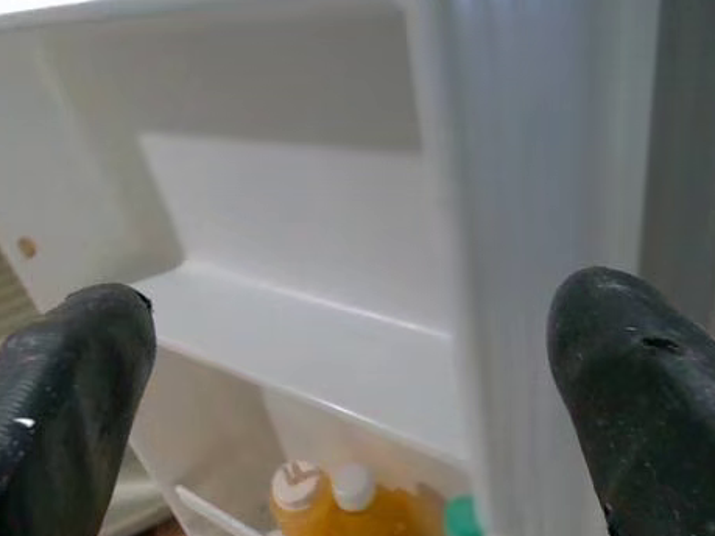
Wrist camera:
In this image, the depth of the spot at [112, 388] is roughly 8.0 cm.
In this image, the depth of the spot at [362, 477] is roughly 45.4 cm.
In this image, the depth of the spot at [109, 490] is roughly 8.0 cm.
In this image, the depth of the spot at [201, 496] is roughly 53.3 cm.
In this image, the depth of the spot at [231, 340] is roughly 35.9 cm.
In this image, the depth of the spot at [667, 343] is roughly 7.6 cm.
